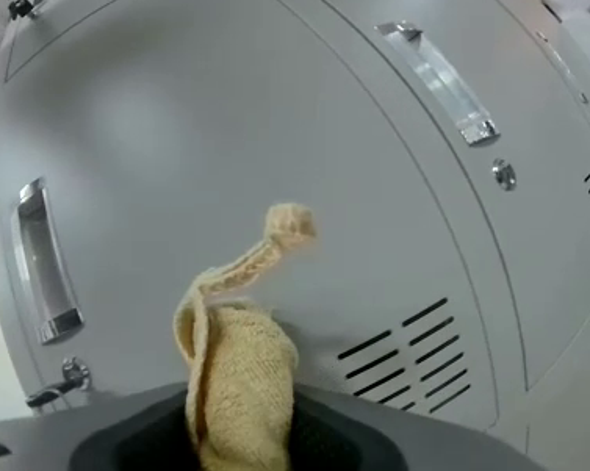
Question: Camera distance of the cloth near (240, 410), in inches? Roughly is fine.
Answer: 2

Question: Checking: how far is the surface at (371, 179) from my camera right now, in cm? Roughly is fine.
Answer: 12

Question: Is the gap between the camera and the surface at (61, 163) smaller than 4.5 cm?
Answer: No

